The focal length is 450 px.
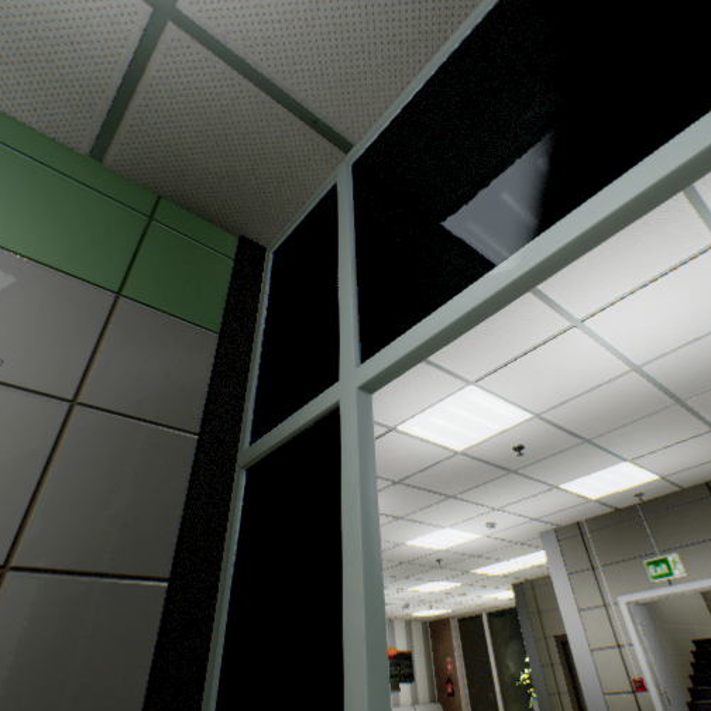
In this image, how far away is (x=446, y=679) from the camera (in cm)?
1514

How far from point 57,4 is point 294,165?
3.31 feet

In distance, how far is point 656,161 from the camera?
0.81 m

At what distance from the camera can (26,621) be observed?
1284mm

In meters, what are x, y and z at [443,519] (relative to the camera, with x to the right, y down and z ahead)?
(1.36, 2.45, 6.93)

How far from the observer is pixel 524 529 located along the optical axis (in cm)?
762

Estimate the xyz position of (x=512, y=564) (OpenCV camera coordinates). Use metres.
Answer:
(3.41, 4.45, 9.81)

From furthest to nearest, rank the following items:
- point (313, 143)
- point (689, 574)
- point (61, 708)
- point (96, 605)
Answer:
point (689, 574)
point (313, 143)
point (96, 605)
point (61, 708)

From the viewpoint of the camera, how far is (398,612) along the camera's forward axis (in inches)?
565

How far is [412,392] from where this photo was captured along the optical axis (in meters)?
3.92

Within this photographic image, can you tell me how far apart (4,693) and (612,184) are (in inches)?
71.7

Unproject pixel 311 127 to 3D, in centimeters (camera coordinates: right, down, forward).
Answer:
(-20, -104, 201)

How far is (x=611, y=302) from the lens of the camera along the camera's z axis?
10.0 feet

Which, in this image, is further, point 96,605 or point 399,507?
point 399,507

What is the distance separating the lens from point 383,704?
0.96m

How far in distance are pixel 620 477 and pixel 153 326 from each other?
6096 millimetres

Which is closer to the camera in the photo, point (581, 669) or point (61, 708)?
point (61, 708)

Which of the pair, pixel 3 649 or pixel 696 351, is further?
pixel 696 351

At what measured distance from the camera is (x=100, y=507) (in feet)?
4.94

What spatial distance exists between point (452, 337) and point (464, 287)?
0.46 ft

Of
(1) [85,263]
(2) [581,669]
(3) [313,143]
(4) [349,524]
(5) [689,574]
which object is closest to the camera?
(4) [349,524]

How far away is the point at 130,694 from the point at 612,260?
119 inches

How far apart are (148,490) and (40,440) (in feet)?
1.18
